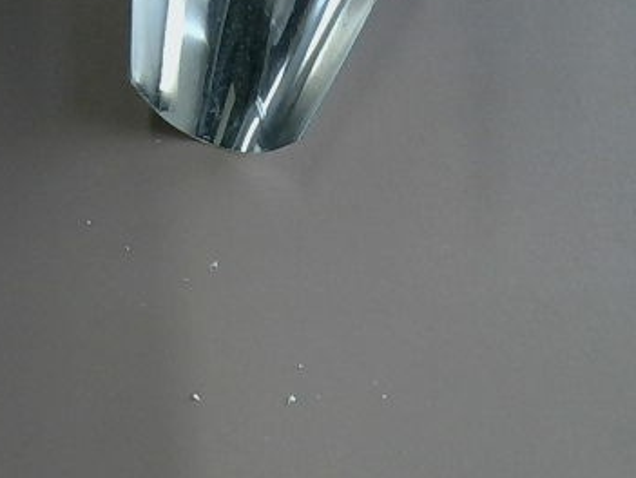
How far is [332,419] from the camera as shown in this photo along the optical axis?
339mm

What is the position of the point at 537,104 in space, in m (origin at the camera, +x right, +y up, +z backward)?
(0.085, 0.052, -0.331)

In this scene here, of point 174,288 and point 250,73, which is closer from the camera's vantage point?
point 250,73

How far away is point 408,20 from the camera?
0.330 m

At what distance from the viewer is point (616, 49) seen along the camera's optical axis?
330 millimetres

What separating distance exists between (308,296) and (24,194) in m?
0.121

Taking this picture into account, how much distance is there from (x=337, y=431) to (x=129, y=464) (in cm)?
8.8

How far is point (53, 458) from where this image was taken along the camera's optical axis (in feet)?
1.120

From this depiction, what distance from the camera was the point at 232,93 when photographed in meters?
0.318

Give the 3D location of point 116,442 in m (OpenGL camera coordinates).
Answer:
(-0.084, -0.085, -0.341)

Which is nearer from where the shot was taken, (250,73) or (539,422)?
(250,73)

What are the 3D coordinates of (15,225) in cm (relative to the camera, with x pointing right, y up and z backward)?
(-12.2, 0.5, -33.7)

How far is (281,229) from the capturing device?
33.5 cm

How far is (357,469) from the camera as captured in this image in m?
0.340

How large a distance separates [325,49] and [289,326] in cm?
10.8

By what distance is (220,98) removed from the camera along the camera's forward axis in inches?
12.54

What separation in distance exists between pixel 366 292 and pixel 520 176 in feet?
0.247

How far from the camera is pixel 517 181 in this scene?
0.333 m

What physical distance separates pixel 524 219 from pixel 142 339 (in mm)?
161

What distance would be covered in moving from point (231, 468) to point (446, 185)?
0.475ft
